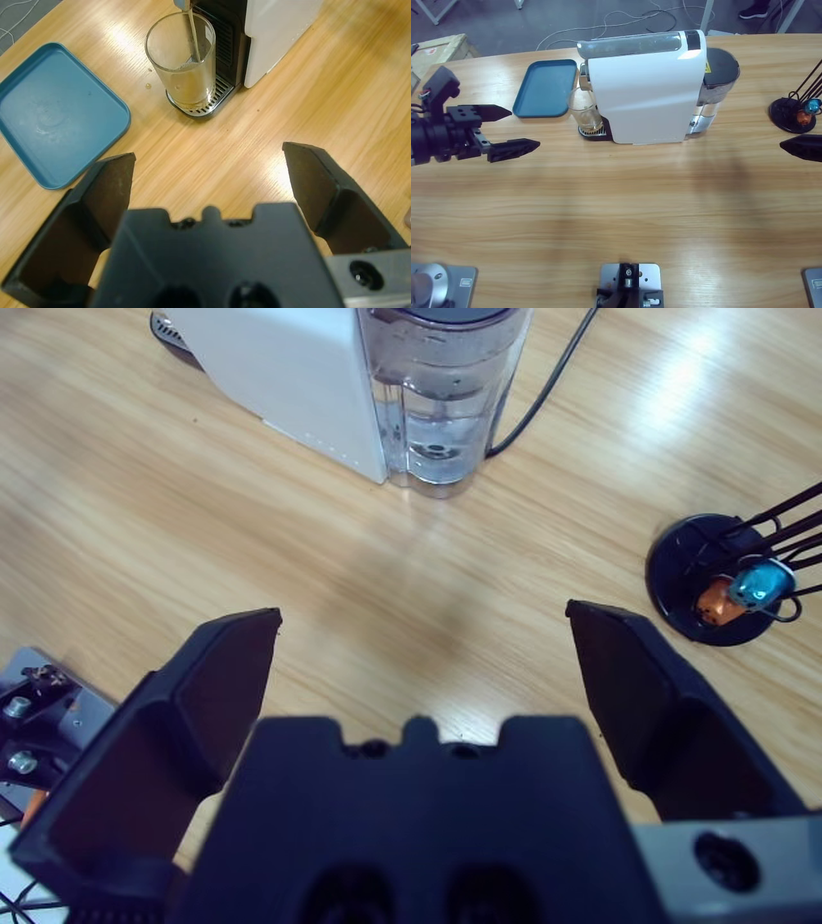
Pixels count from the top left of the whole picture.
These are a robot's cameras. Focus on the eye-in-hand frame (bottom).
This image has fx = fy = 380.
the surface at (104, 335) range from camera (cm): 35.7
direct distance the surface at (487, 366)–the black capsule stand at (673, 571) (cm): 22.6
measured distance the surface at (104, 335) to the surface at (47, 605) (cm): 27.1
the black capsule stand at (673, 571) camera depth (cm): 31.0
the surface at (81, 386) camera range (cm): 35.0
measured depth of the surface at (770, 599) (cm): 24.0
measured depth of the surface at (47, 605) (cm): 32.2
